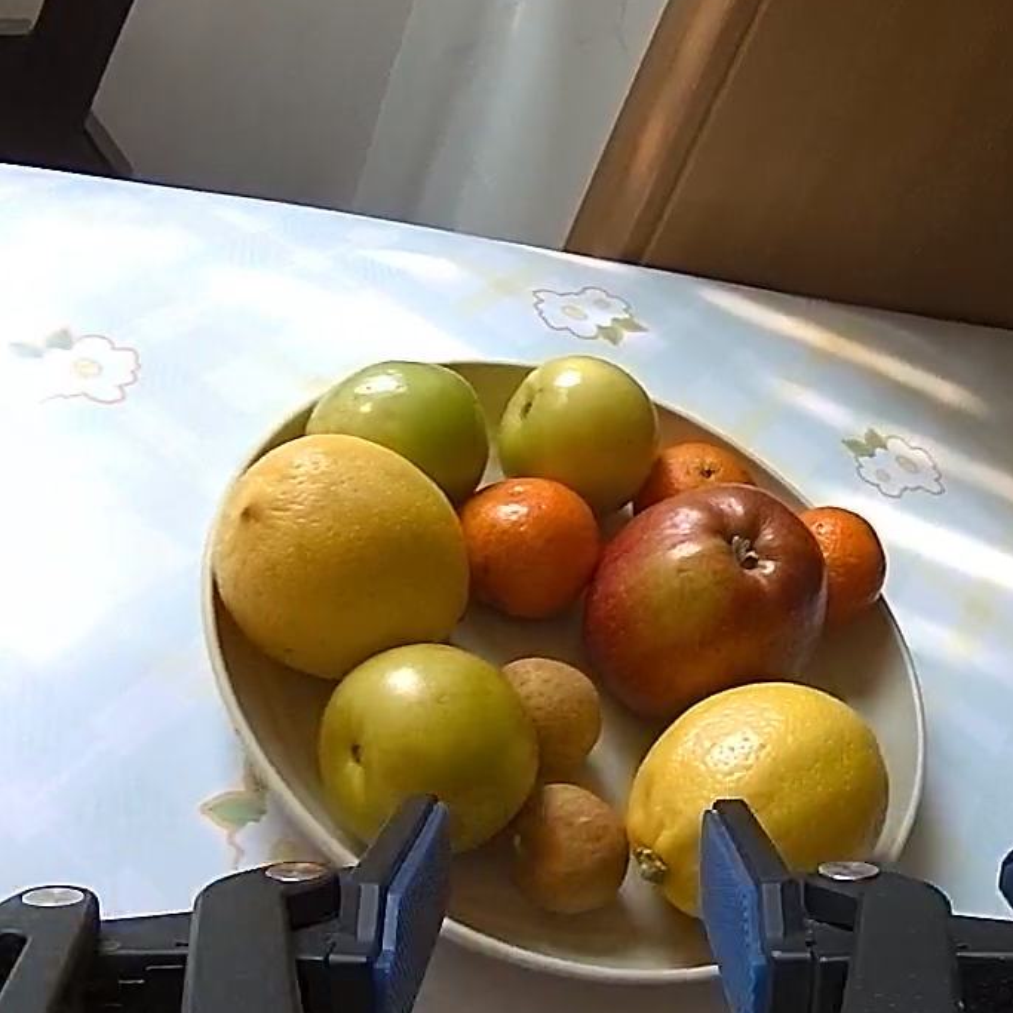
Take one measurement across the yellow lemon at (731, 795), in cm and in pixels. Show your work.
Physical span ≈ 5.9 cm
Endpoints: (626, 833), (876, 744)
Span in pixels = √((876 - 626)² + (833 - 744)²) = 265 px
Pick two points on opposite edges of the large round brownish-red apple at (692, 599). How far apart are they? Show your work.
Physical span ≈ 6.2 cm
Endpoints: (583, 634), (820, 559)
Span in pixels = √((820 - 583)² + (634 - 559)²) = 249 px
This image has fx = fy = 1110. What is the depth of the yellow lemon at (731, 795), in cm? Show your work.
Distance from the camera = focal length · physical span / span in pixels = 1110 · 5.9 / 265 = 24.7 cm
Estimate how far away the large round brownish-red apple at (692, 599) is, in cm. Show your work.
Distance from the camera = focal length · physical span / span in pixels = 1110 · 6.2 / 249 = 27.6 cm
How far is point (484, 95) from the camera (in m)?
0.75
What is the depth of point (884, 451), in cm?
43.6
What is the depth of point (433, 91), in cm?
86.0
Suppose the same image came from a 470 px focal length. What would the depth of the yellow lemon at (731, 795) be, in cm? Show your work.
Distance from the camera = focal length · physical span / span in pixels = 470 · 5.9 / 265 = 10.5 cm
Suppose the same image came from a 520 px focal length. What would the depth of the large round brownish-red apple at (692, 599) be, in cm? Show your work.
Distance from the camera = focal length · physical span / span in pixels = 520 · 6.2 / 249 = 12.9 cm
